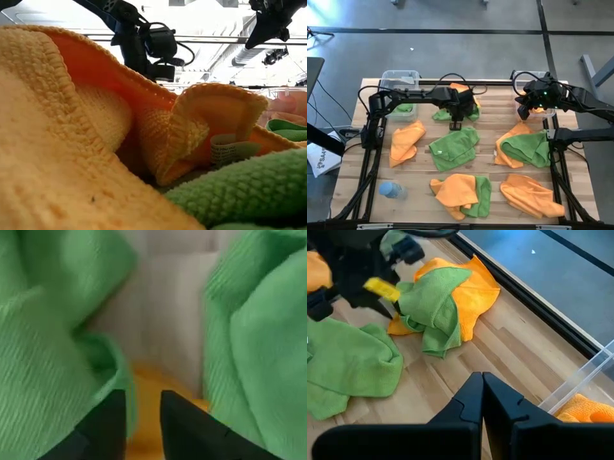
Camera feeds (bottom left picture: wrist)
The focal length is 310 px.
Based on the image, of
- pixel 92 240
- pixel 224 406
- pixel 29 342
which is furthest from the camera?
pixel 224 406

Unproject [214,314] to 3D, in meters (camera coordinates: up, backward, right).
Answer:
(0.015, -0.157, 0.030)

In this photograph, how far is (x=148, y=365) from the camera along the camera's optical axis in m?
0.167

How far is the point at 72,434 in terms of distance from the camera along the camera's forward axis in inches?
2.70

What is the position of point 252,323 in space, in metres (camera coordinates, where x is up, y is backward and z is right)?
(0.009, -0.141, 0.043)

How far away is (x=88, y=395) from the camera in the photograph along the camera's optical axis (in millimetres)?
128

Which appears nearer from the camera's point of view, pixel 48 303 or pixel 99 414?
pixel 99 414

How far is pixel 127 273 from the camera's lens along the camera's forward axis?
15.4cm

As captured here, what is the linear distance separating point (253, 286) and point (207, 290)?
0.023 metres

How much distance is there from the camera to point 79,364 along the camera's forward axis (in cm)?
13.1

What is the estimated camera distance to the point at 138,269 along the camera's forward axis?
0.540ft

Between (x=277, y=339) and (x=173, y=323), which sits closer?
(x=277, y=339)

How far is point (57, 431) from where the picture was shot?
0.405 ft

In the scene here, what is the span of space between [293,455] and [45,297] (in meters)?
0.137

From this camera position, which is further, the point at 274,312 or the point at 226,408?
the point at 226,408

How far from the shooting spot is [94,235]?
0.138 m

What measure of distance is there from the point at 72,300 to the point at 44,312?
1.9 centimetres

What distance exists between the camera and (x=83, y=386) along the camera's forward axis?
5.02 inches

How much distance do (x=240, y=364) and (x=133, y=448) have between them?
0.215 feet

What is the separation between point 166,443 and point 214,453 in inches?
1.10

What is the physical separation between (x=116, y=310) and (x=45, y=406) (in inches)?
2.65

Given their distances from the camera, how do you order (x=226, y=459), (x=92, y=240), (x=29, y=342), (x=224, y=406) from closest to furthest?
(x=226, y=459), (x=29, y=342), (x=92, y=240), (x=224, y=406)

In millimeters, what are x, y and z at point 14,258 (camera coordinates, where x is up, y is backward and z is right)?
(37, -127, -60)
